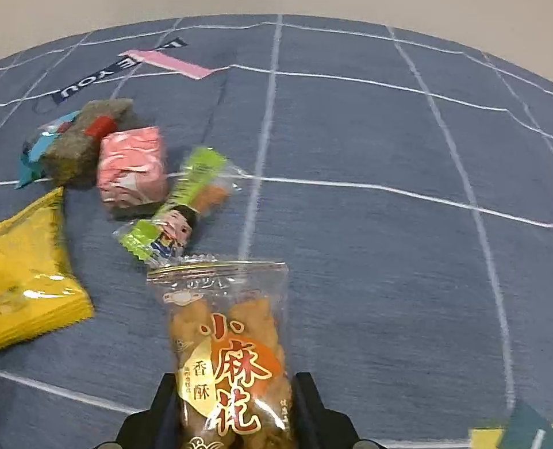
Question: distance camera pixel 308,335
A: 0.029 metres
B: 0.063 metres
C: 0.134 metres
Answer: C

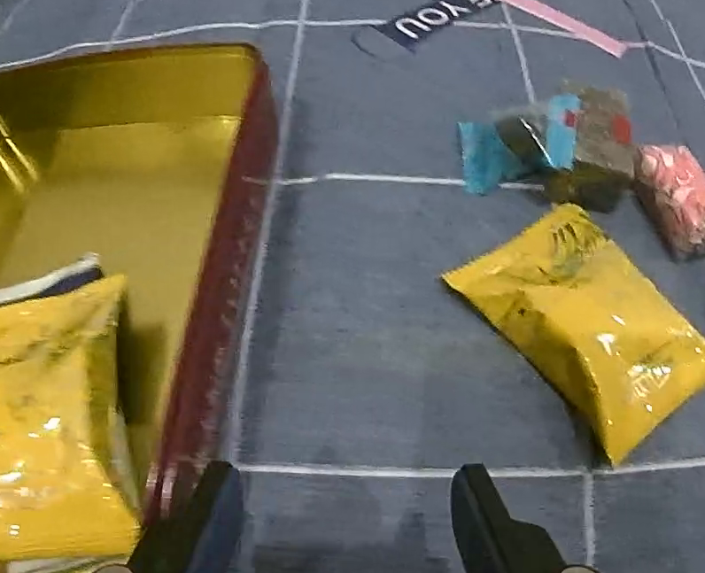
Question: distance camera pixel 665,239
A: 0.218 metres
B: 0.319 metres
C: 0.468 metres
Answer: A

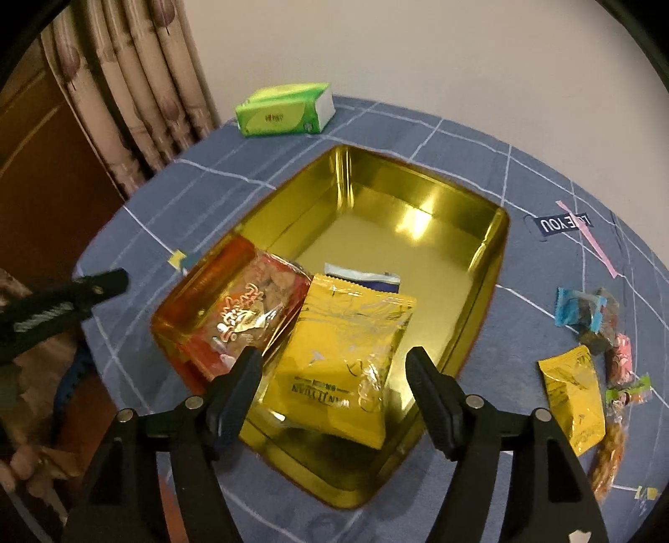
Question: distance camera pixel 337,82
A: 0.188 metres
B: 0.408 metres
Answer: B

